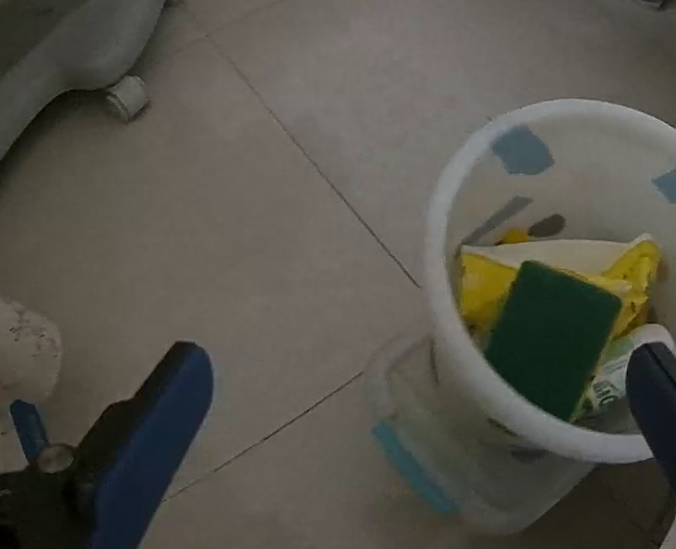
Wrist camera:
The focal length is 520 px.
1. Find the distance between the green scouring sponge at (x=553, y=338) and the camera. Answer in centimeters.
Along the camera's viewing axis, the green scouring sponge at (x=553, y=338) is 25 cm out.
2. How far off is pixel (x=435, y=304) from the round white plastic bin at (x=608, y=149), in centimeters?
In the real scene, the round white plastic bin at (x=608, y=149) and pixel (x=435, y=304) are separated by 15 cm, point to point.
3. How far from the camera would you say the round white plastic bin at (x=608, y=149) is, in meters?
The camera is separated from the round white plastic bin at (x=608, y=149) by 0.26 m.
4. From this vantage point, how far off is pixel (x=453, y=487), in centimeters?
From the viewpoint of this photo, pixel (x=453, y=487) is 34 cm away.
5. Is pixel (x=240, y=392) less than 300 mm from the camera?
no
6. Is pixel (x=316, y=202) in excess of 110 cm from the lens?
no
